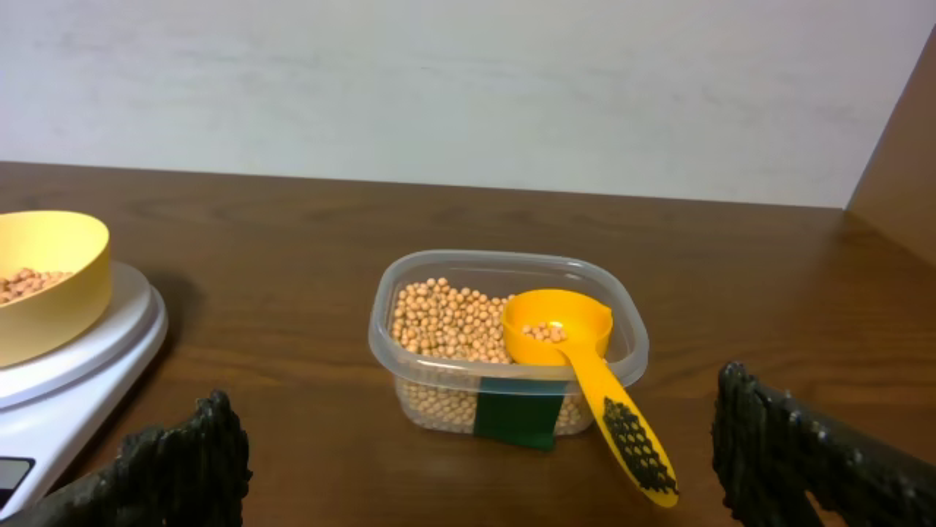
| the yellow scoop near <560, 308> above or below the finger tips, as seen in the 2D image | above |
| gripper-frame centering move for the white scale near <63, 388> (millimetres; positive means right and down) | (-231, +108) |
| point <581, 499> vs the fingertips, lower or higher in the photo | lower |
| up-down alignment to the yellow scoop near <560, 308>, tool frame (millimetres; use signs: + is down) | +84 |
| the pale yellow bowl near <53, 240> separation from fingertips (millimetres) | 361 |
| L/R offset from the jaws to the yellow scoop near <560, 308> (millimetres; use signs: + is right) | +62 |
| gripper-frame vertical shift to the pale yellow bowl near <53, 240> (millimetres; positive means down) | +49 |
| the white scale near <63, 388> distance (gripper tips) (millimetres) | 292 |
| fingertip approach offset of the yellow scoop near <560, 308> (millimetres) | 196 |
